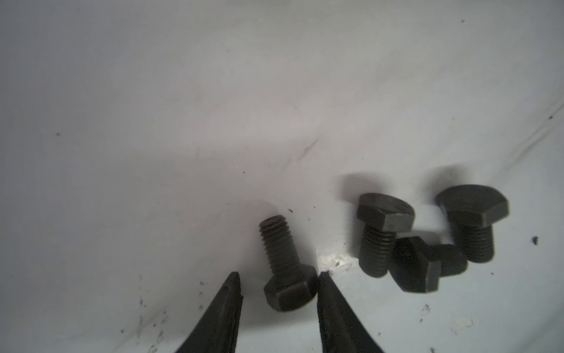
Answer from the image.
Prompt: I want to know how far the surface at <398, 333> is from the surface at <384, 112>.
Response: 11.2 centimeters

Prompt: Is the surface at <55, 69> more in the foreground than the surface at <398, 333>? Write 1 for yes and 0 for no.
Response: 1

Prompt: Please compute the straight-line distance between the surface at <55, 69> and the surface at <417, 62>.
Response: 16.3 centimeters

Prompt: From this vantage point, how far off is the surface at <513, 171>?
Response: 10.5 centimeters

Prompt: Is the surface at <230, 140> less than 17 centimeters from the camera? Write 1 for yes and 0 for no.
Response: 1

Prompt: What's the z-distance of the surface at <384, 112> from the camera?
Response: 9.6 centimeters

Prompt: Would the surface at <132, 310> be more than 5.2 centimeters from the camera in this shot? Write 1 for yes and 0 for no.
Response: 1

